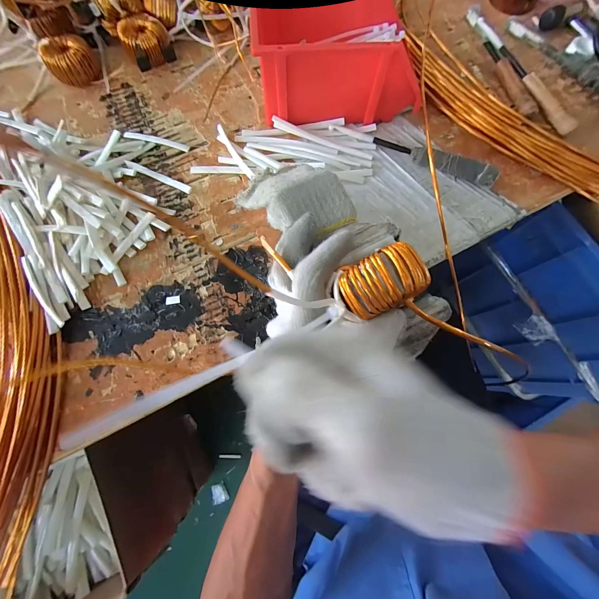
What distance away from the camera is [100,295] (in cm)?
36.5

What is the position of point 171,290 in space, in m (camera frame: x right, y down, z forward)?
(-0.173, -0.012, 0.370)

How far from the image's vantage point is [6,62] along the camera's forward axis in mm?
473

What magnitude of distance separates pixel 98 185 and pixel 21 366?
0.844 ft

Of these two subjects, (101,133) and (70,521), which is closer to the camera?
(101,133)

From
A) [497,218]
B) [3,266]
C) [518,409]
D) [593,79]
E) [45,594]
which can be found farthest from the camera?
[518,409]

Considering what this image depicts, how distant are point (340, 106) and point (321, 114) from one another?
0.102ft

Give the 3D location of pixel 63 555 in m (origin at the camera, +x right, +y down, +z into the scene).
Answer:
(-0.477, 0.518, 0.553)

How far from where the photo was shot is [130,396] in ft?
1.095

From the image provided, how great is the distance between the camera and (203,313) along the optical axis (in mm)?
362

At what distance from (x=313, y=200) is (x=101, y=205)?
306mm

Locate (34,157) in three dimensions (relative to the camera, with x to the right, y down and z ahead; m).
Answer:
(-0.388, -0.208, 0.400)

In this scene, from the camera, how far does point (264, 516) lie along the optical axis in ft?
0.776

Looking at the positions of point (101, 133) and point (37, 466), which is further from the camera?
point (101, 133)

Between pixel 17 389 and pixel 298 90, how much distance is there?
51.8cm

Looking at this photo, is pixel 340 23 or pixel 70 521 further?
pixel 70 521

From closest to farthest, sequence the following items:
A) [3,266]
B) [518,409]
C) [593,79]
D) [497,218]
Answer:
[3,266]
[497,218]
[593,79]
[518,409]

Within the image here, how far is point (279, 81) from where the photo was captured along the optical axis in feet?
1.224

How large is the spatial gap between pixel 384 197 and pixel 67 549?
2.973 ft

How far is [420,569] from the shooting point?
10.35 inches

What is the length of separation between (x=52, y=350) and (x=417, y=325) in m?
0.421

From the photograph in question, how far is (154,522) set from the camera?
531 mm

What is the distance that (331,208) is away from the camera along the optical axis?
27.9 centimetres
